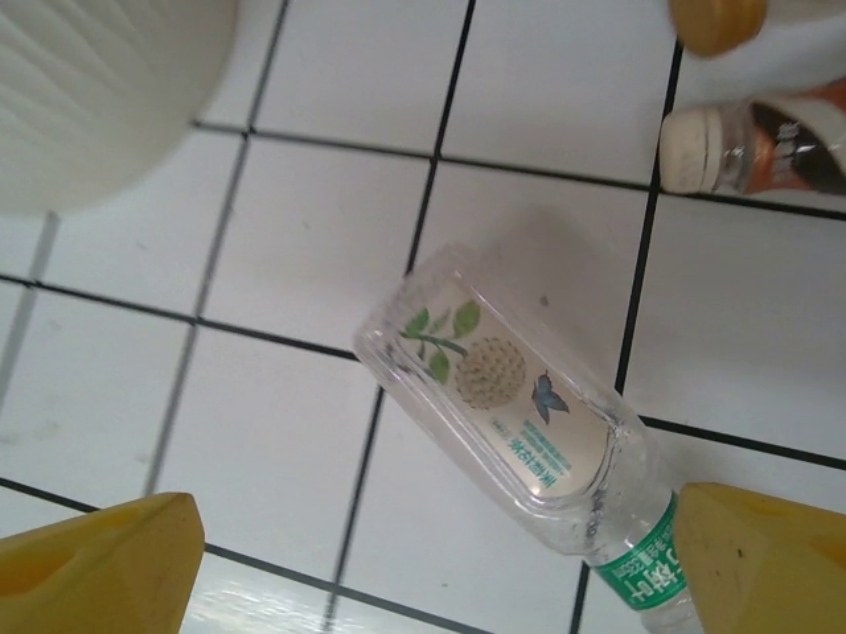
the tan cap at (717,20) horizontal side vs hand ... right
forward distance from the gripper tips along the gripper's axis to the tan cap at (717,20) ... 16.8 cm
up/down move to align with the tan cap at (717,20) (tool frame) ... 8.8 cm up
